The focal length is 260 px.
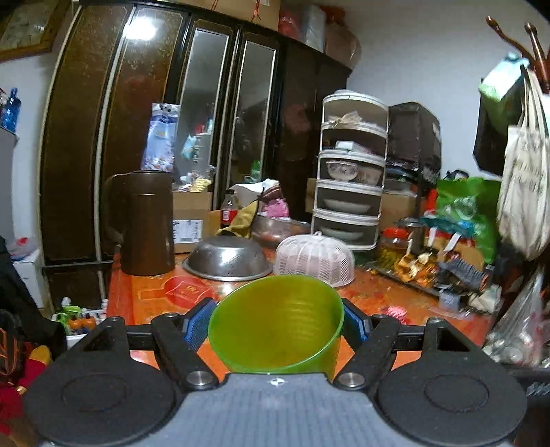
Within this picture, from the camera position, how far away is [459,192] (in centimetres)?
91.5

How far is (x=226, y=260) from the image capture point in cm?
62.4

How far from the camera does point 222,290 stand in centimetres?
55.2

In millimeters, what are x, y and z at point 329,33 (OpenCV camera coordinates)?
(405, -1545, 1381)

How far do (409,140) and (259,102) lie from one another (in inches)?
32.54

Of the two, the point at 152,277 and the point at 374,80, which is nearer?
the point at 152,277

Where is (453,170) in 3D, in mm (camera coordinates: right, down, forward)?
(993, -406, 1129)

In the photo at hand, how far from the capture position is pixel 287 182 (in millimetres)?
1514

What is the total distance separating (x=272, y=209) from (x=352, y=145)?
0.350 meters

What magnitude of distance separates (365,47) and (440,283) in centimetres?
186.1

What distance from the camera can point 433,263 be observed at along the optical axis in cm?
66.2

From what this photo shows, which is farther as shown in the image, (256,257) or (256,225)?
(256,225)

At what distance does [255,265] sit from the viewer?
65.9 centimetres

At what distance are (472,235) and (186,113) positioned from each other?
142.1 cm

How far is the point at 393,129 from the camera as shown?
110.7 centimetres

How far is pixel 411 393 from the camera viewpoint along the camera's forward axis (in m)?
0.048

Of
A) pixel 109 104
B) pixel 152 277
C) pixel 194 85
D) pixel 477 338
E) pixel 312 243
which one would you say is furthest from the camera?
pixel 194 85

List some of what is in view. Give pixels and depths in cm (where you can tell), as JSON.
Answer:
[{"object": "red patterned table", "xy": [151, 292], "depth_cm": 48.5}, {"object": "upturned steel bowl", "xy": [227, 256], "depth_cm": 63.1}, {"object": "green plastic cup", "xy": [277, 325], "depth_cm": 16.5}, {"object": "white mesh food cover", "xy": [315, 256]}, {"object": "brown jug", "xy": [146, 224], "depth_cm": 55.5}, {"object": "tiered dish rack", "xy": [351, 172], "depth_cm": 73.2}]
